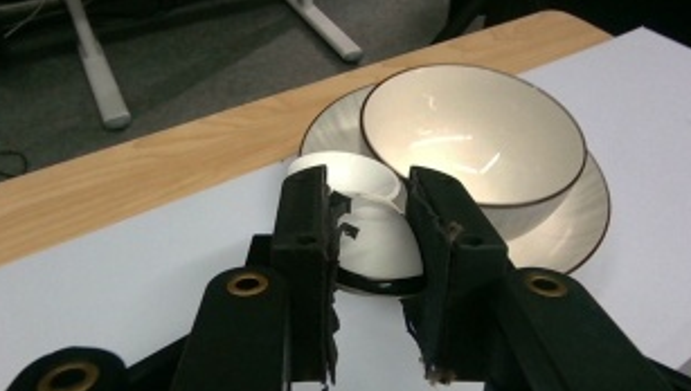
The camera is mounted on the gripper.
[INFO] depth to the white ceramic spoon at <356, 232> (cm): 10
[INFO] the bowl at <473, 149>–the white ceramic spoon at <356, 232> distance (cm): 21
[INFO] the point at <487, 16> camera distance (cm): 147
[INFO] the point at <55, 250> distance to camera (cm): 27
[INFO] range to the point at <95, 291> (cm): 26
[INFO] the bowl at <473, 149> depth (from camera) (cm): 30
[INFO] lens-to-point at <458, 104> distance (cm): 30
